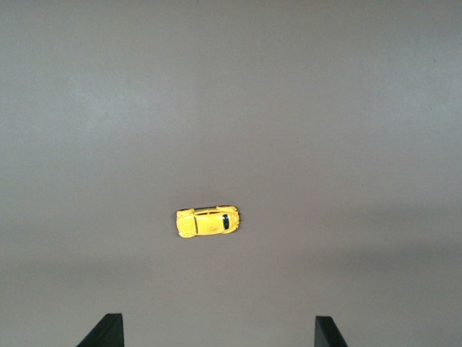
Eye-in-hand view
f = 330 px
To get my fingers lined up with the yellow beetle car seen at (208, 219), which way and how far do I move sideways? 4.2cm left, more or less.
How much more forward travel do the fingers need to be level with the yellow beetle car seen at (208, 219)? 36.9cm from the fingertips.
